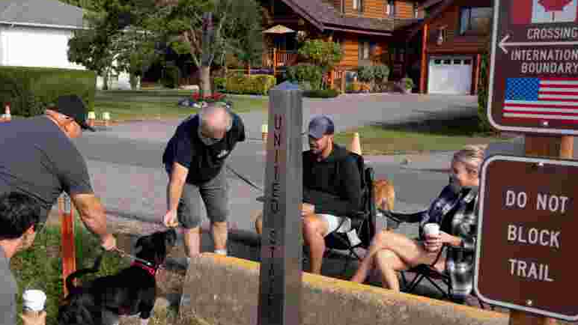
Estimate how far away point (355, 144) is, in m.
7.266
